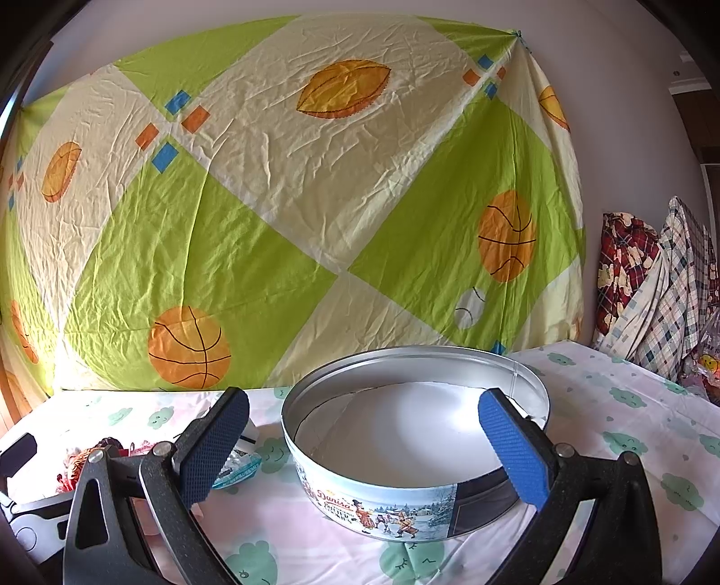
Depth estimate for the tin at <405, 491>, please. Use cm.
13.7 cm
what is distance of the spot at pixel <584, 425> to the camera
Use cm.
23.0 cm
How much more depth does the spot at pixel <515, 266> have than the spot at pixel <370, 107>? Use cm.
11.2 cm
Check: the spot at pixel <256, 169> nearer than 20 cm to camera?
No
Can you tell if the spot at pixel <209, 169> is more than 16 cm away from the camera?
Yes
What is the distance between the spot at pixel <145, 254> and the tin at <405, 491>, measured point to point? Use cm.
42.4 cm
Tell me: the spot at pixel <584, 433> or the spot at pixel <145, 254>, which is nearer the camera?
The spot at pixel <584, 433>
